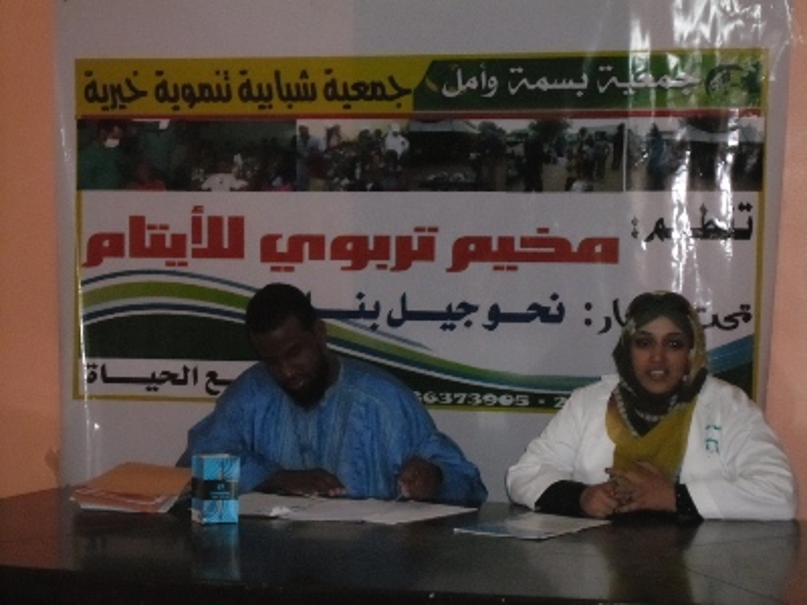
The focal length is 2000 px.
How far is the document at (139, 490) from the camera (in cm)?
469.2
